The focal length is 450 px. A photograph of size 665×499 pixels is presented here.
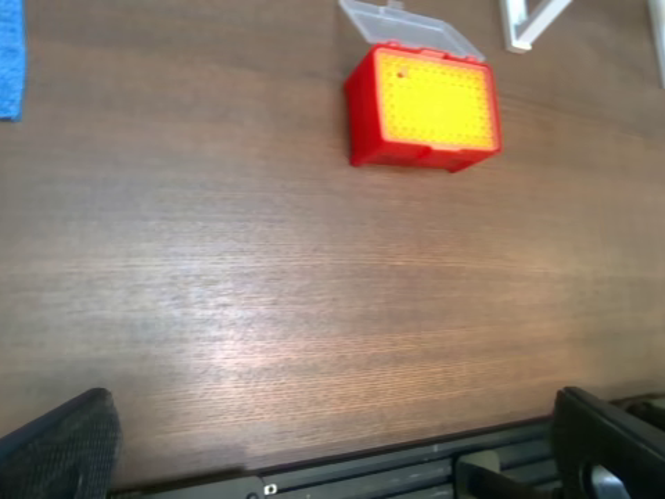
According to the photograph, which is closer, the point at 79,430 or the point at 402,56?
the point at 79,430

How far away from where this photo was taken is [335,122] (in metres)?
0.405

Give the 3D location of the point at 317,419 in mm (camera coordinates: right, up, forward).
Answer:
(-12, -135, 355)

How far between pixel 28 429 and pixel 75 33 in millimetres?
338

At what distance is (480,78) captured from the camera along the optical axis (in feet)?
1.325

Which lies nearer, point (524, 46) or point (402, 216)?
point (402, 216)

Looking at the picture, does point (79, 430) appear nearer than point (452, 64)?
Yes

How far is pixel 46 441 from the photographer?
0.077 m

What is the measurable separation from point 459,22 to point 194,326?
0.420m

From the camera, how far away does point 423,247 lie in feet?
1.392

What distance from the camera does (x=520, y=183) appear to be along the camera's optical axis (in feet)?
1.613

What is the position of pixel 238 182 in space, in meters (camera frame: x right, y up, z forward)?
(-0.075, 0.054, 0.358)

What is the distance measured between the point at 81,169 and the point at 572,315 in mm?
493

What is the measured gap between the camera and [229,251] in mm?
346

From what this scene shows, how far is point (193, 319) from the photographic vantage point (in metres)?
0.327

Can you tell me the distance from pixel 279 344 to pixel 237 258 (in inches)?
2.94

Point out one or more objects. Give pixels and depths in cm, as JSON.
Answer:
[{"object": "tip box", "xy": [426, 108], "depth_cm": 37.2}]

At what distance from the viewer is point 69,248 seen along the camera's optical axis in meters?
0.301
